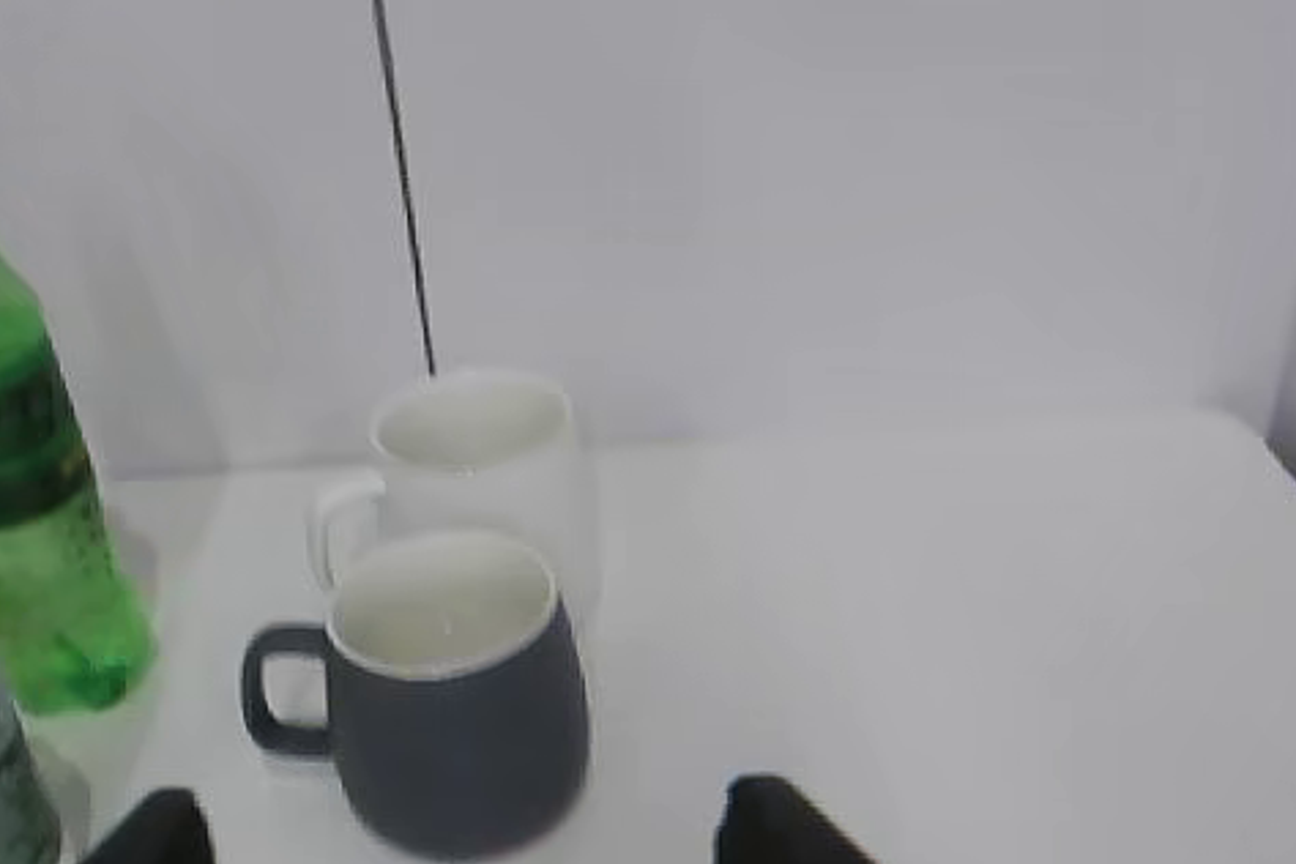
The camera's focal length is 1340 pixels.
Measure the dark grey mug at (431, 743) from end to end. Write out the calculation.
Real span ≈ 10.6 cm
Opposite edges: (369, 556), (469, 857)
Span in pixels = √((469 − 369)² + (857 − 556)²) = 317 px
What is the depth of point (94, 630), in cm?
52.0
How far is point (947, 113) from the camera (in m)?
0.555
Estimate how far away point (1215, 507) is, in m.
0.551
